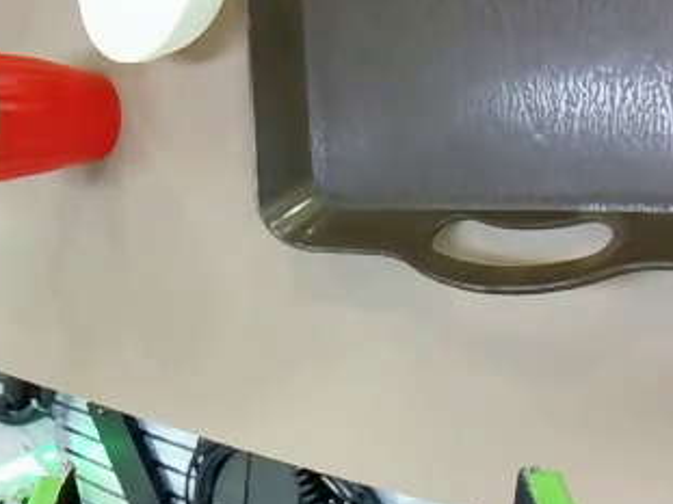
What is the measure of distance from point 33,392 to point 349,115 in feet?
2.231

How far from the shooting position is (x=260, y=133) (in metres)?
0.405

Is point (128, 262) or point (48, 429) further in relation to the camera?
point (48, 429)

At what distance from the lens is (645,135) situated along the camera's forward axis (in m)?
0.303

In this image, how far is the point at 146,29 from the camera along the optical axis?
16.60 inches

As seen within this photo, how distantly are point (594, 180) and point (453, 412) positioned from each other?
0.136m

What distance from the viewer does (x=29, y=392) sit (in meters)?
0.905

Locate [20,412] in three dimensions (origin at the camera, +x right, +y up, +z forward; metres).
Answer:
(-0.393, -0.199, 0.911)

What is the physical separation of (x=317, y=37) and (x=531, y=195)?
0.145 m

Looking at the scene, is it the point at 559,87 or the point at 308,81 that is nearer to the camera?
the point at 559,87

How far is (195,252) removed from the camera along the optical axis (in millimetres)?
489

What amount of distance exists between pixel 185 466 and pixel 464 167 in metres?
0.521

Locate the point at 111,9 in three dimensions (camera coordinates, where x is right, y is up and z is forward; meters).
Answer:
(-0.132, 0.145, 0.439)

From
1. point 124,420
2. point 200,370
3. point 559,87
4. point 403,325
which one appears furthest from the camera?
point 124,420

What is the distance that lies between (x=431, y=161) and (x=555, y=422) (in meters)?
0.135

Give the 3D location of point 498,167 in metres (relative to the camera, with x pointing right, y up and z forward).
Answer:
(0.073, 0.038, 0.349)

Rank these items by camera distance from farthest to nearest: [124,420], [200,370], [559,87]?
[124,420] → [200,370] → [559,87]

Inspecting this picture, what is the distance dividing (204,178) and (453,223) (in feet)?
0.590

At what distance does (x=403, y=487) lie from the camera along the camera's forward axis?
40.8 cm

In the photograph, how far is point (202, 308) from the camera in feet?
1.612

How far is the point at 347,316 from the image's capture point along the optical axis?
1.373ft

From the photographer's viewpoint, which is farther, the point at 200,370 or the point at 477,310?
the point at 200,370

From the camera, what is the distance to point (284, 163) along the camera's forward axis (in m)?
0.411
